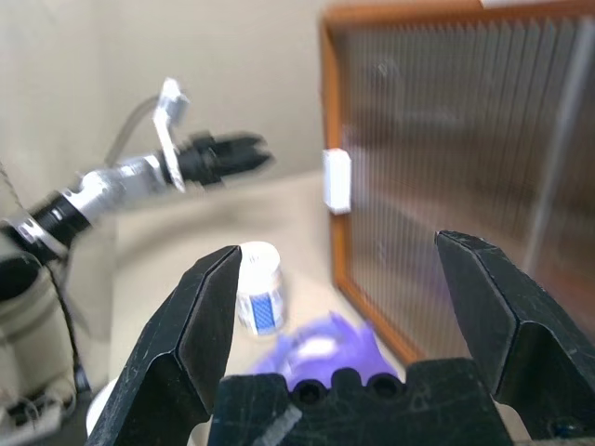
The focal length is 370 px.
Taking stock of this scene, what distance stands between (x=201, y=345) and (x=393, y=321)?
0.30m

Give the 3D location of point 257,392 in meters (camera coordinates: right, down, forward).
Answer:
(-0.006, 0.028, 0.061)

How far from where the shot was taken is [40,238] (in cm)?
39.6

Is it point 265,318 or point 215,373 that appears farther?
point 265,318

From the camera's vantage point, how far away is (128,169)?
0.44 m

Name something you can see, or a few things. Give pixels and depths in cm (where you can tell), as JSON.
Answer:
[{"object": "handle", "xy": [337, 180], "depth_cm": 36.0}, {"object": "bottle", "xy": [256, 288], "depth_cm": 35.5}, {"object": "purple box", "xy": [325, 348]}]

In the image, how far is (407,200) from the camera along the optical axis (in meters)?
0.29

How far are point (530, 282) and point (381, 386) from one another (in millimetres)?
41

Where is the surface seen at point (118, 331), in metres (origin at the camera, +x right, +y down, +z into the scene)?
(-0.184, 0.112, 0.383)

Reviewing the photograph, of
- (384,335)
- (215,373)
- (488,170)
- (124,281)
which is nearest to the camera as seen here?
(215,373)

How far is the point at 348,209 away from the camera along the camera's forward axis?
37.6 centimetres

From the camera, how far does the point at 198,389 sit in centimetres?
7.3

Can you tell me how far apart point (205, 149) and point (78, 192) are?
0.16 m

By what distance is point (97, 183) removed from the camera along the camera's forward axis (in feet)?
1.40

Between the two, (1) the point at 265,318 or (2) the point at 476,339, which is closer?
(2) the point at 476,339

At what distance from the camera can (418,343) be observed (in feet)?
1.05

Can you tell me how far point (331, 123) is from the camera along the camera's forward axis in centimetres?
35.4

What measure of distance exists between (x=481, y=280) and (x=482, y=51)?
0.17m
